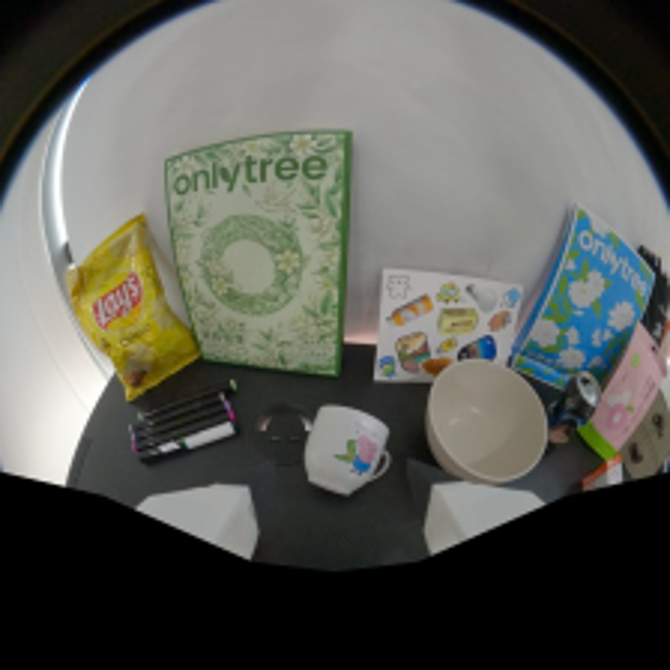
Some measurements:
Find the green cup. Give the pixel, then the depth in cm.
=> not visible
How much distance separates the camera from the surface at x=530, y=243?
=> around 24.4 cm
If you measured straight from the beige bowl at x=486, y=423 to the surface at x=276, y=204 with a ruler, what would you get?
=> around 34.1 cm
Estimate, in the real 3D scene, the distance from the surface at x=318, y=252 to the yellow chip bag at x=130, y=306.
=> around 25.4 cm
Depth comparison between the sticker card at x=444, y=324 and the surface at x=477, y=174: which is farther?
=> the sticker card at x=444, y=324
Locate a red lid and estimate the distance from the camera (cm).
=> not in this picture
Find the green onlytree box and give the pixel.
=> x=264, y=249
